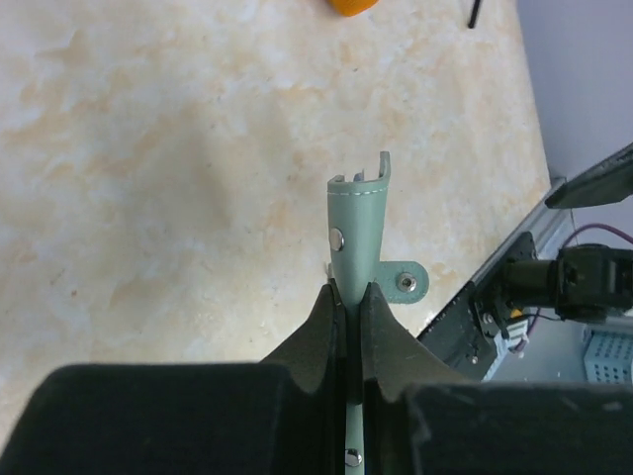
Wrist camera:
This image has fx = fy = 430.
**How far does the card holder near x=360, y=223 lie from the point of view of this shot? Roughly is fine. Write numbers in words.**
One hundred seventeen millimetres.

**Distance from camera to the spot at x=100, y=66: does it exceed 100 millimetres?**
Yes.

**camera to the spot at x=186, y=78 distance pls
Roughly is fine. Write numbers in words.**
Two hundred seventy-four millimetres.

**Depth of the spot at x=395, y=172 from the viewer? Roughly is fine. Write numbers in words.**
Four hundred eleven millimetres.

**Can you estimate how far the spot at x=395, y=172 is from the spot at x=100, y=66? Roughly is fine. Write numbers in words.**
Two hundred fifty-nine millimetres.

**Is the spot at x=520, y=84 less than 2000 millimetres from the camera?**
Yes.

